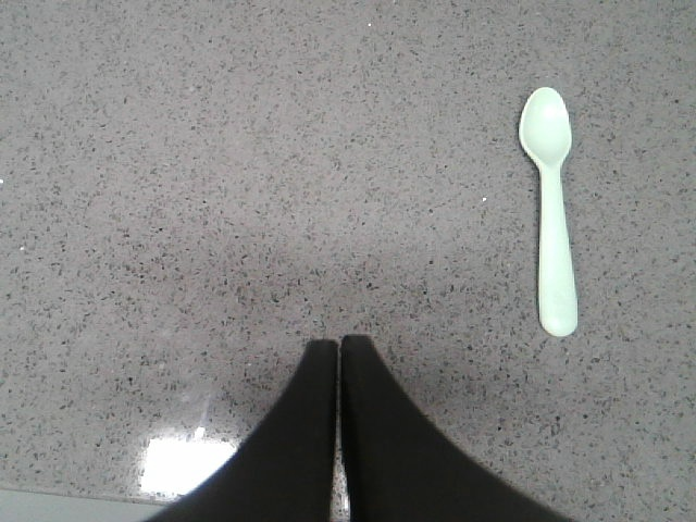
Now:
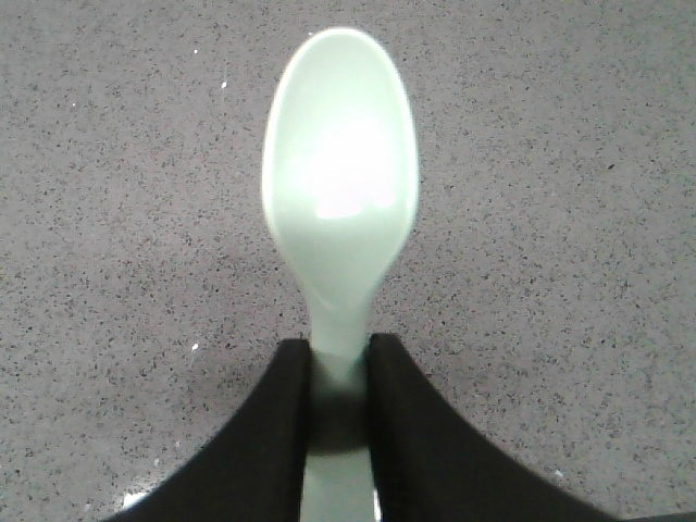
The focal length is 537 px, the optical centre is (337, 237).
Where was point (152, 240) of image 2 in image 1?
[298, 159]
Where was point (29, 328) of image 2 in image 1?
[160, 230]
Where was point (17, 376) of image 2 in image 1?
[142, 278]
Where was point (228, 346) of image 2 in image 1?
[369, 286]
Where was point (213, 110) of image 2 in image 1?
[378, 28]
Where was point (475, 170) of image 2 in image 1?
[671, 138]
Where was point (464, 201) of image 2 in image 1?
[655, 171]
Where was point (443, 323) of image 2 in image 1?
[616, 304]
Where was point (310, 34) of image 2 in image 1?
out of view
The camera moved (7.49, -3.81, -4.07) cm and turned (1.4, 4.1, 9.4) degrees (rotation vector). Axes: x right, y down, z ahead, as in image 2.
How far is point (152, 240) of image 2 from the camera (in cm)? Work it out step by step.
Same point in image 1: (298, 159)
Lens distortion: small
Corrected for the turn = (298, 159) rotated by (-1.4, -4.1, -9.4) degrees = (248, 182)
Shift in x = 248 - 152 = 96 px
Pixels from centre = 248 - 337 = -89 px
Depth = (focal length * move right - pixels from centre * move ahead) / shift = (537 * 7.49 - (-89) * (-4.07)) / 96 = (4022.13 - 362.23) / 96 = 3659.9 / 96 = 38.1 cm
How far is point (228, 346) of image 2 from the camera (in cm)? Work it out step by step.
Same point in image 1: (369, 286)
Lens distortion: small
Corrected for the turn = (369, 286) rotated by (-1.4, -4.1, -9.4) degrees = (339, 296)
Shift in x = 339 - 228 = 111 px
Pixels from centre = 339 - 337 = 2 px
Depth = (focal length * move right - pixels from centre * move ahead) / shift = (537 * 7.49 - 2 * (-4.07)) / 111 = (4022.13 - (-8.14)) / 111 = 4030.27 / 111 = 36.3 cm
